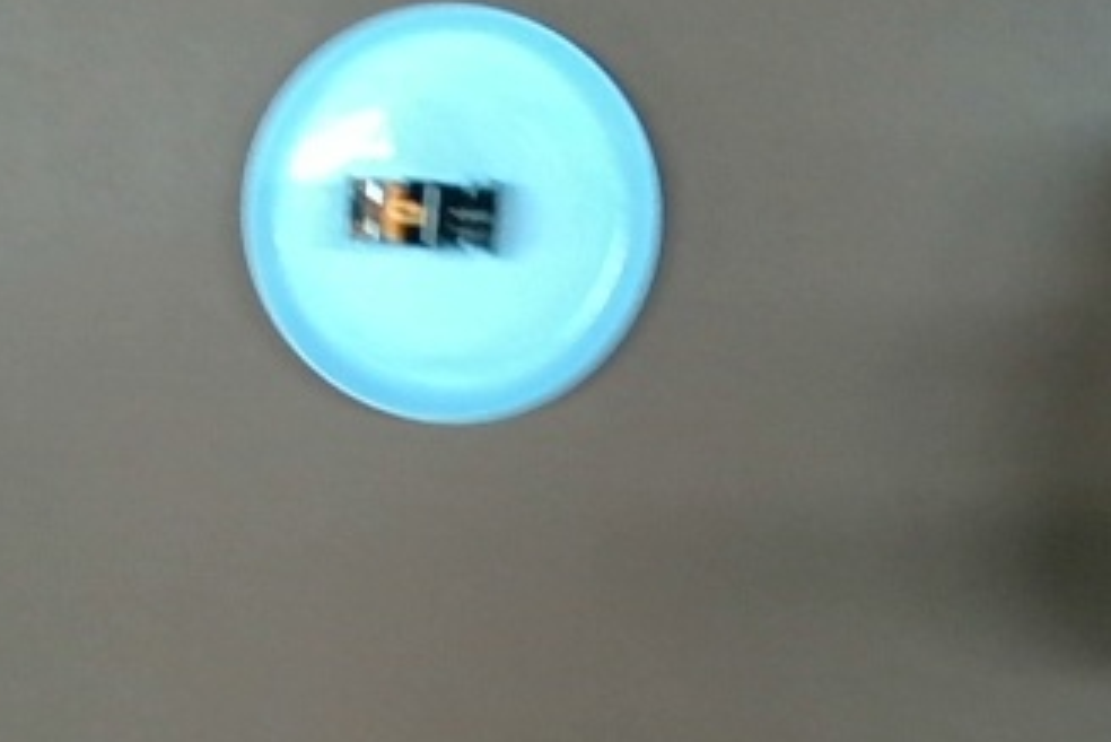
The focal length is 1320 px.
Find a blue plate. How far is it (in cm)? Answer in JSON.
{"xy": [428, 93], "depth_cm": 59.0}
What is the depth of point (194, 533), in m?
0.643
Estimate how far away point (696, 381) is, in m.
0.607
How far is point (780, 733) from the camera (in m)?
0.627
